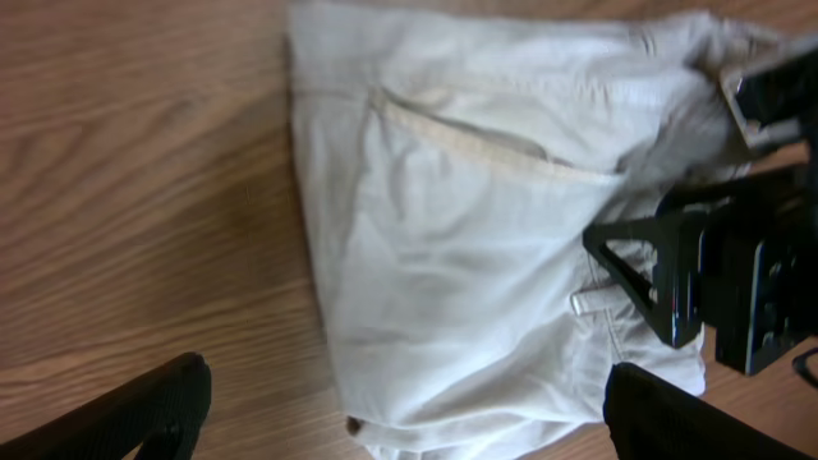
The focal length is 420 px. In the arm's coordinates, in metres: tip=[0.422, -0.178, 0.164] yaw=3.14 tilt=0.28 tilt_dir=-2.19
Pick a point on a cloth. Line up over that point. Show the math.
Cloth: at (495, 132)
Spot straight below the gripper: (368, 235)
Offset right in the picture ≈ 0.069 m
Offset up in the picture ≈ 0.056 m
Picture right, in the arm's axes = (cos(yaw), sin(yaw)) = (cos(3.14), sin(3.14)) = (-1.000, 0.002)
Picture up, in the arm's axes = (-sin(yaw), cos(yaw)) = (-0.002, -1.000)
Move = offset right × picture right + offset up × picture up = 0.069 × (-1.000, 0.002) + 0.056 × (-0.002, -1.000) = (-0.069, -0.056) m
Target = tip + move = (0.422, -0.178) + (-0.069, -0.056) = (0.353, -0.234) m
Distance to move = √((-0.069)² + (-0.056)²) = 0.089 m
Lined up before moving (within 0.02 m)? 0.089 ≥ 0.02, so no
